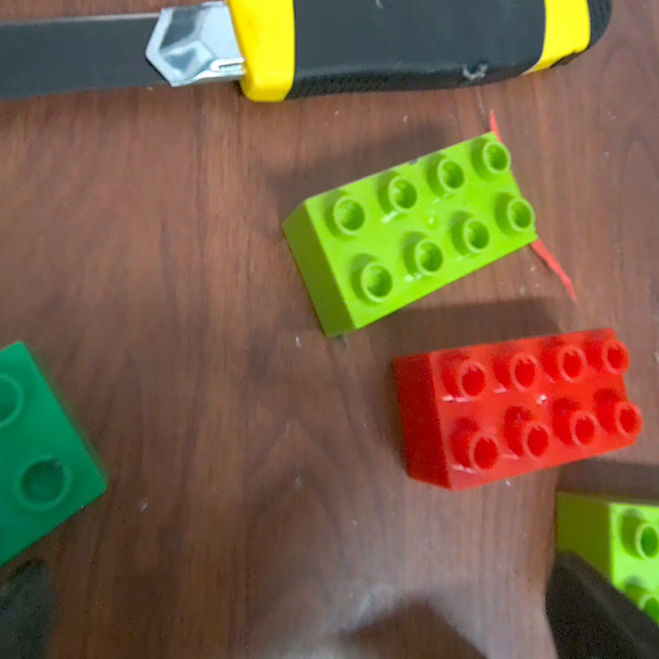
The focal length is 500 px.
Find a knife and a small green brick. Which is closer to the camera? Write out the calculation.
Knife: pixel (488, 15), depth ≈ 15.2 cm
Small green brick: pixel (384, 239), depth ≈ 12.5 cm
Compare the depths: 12.5 < 15.2
Closer: small green brick
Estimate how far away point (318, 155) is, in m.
0.144
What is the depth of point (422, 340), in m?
0.145
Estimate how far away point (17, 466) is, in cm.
9.1
